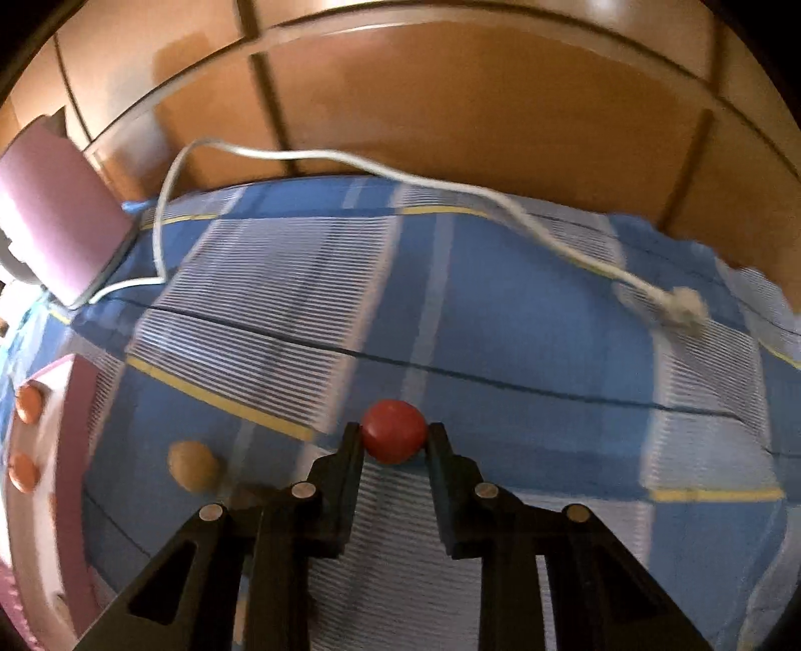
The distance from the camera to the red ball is 11 cm.
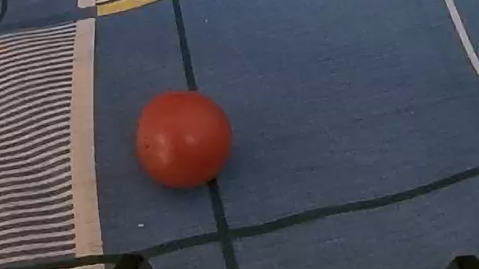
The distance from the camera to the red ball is 13 cm.
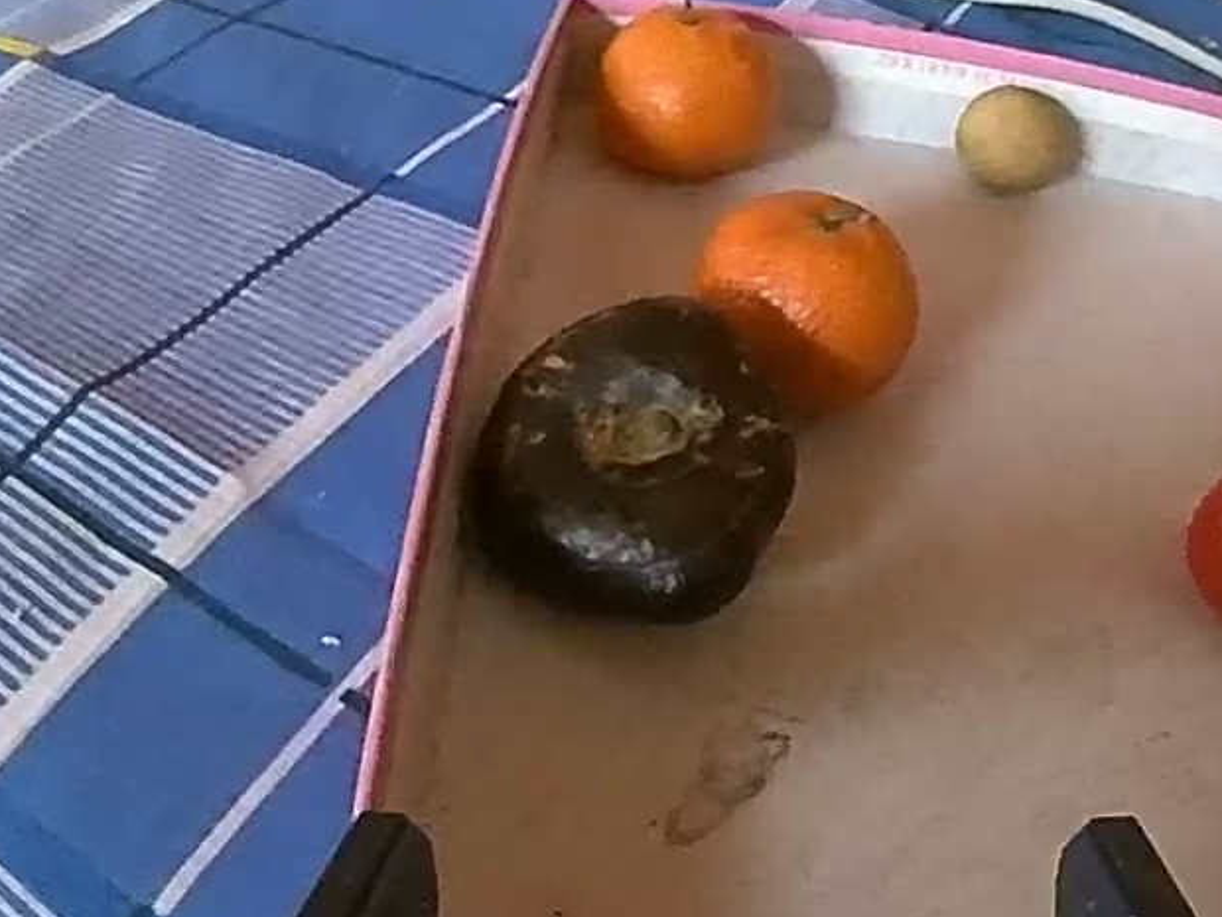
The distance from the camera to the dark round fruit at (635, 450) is 17 cm.
